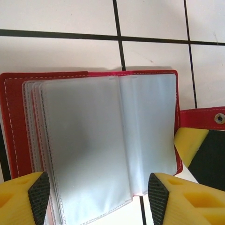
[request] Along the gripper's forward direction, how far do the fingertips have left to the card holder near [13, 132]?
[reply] 2.3 cm.
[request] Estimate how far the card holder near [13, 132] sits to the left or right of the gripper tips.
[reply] 5.0 cm left.
